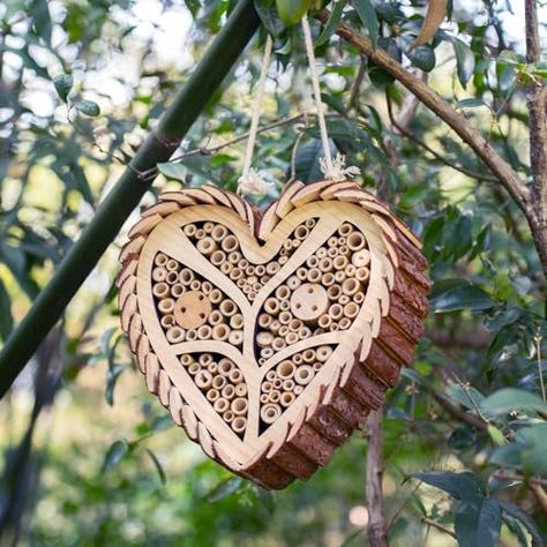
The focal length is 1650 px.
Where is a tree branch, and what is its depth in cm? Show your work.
Location: (439, 110)
Opposite edges: (323, 10), (526, 193)
Size in pixels = √((526 - 323)² + (193 - 10)²) = 273 px
Actual size ≈ 25.3 cm
Depth = focal length × actual size / size in pixels = 1650 × 25.3 / 273 = 152.9 cm
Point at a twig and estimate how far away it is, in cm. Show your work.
Location: (437, 526)
Opposite edges: (421, 517), (456, 537)
Size in pixels = √((456 - 421)² + (537 - 517)²) = 40 px
Actual size ≈ 3.8 cm
Depth = focal length × actual size / size in pixels = 1650 × 3.8 / 40 = 156.8 cm
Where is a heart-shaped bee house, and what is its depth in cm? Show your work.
Location: (272, 320)
Opposite edges: (129, 338), (425, 297)
Size in pixels = √((425 - 129)² + (338 - 297)²) = 299 px
Actual size ≈ 25.2 cm
Depth = focal length × actual size / size in pixels = 1650 × 25.2 / 299 = 139.1 cm
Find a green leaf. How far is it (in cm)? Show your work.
Location: (451, 484)
Opposite edges: (413, 473), (479, 491)
Size in pixels = √((479 - 413)² + (491 - 473)²) = 68 px
Actual size ≈ 6.1 cm
Depth = focal length × actual size / size in pixels = 1650 × 6.1 / 68 = 148.0 cm
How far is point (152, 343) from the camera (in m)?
1.439
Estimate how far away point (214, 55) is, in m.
1.558
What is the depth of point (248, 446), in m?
1.368
